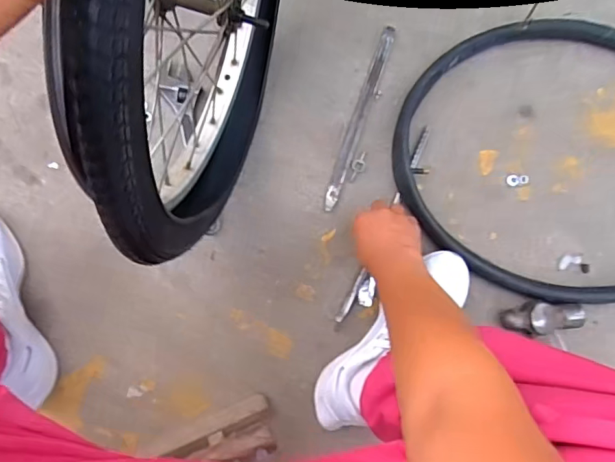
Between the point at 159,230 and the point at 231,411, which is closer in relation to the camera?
the point at 159,230

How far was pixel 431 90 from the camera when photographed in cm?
70.3

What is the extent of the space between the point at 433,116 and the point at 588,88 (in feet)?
0.783

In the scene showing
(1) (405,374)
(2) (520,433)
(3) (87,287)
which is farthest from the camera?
(3) (87,287)

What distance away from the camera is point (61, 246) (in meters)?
0.653

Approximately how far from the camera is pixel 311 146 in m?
0.699

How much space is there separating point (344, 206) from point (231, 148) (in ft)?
0.562

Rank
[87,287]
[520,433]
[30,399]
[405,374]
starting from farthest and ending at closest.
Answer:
[87,287], [30,399], [405,374], [520,433]

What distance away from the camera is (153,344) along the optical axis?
0.658 metres

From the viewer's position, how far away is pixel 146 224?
1.191 ft

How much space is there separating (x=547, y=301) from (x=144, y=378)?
55.0 centimetres

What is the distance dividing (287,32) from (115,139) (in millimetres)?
490

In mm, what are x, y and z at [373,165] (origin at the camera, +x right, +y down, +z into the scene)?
(93, -91, 698)

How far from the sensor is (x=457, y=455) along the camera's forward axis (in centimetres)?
27.7

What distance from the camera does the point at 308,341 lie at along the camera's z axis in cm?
66.5

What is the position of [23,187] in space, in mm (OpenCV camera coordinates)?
(-381, -58, 666)

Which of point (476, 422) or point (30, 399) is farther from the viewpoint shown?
point (30, 399)

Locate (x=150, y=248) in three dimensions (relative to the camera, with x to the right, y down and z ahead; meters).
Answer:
(-0.123, 0.014, 0.389)

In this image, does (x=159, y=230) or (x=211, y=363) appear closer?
(x=159, y=230)

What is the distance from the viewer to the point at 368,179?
0.694m

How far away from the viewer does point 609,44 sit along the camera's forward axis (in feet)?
2.363

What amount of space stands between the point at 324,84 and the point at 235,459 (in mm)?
496

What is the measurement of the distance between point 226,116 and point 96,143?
0.381 m
